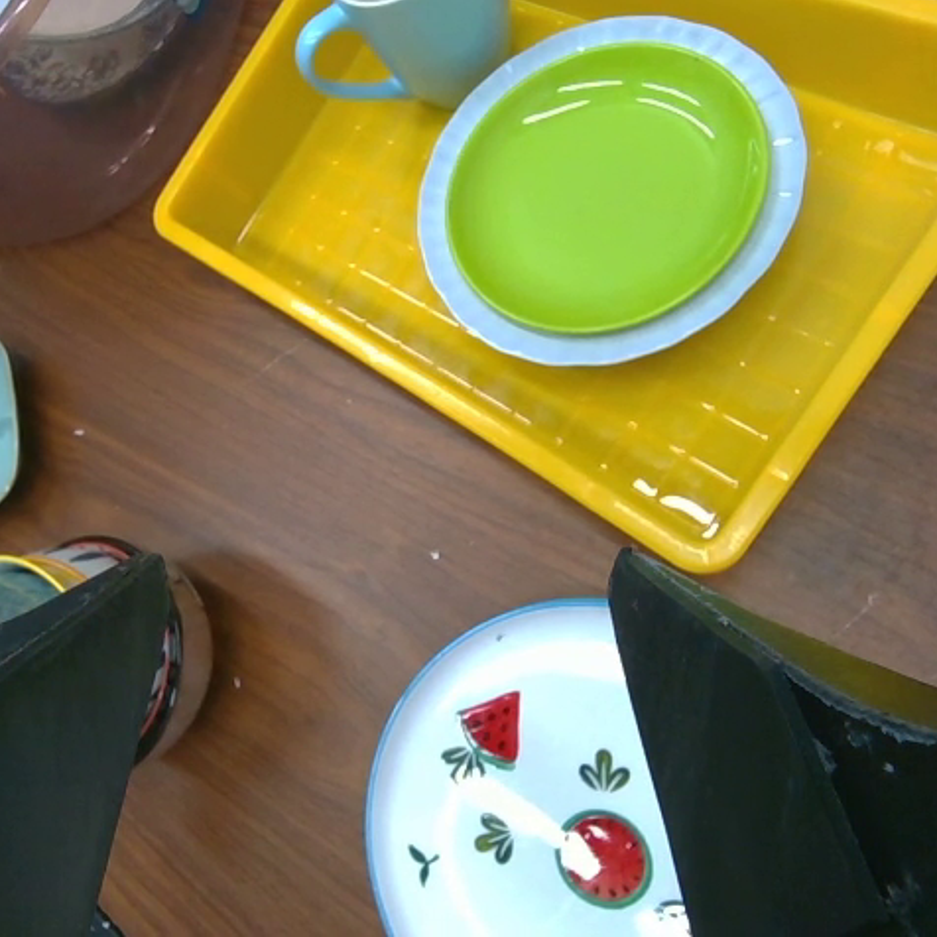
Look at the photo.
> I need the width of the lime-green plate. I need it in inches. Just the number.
5.8
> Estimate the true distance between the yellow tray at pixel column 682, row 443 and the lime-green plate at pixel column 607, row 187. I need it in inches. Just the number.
5.1
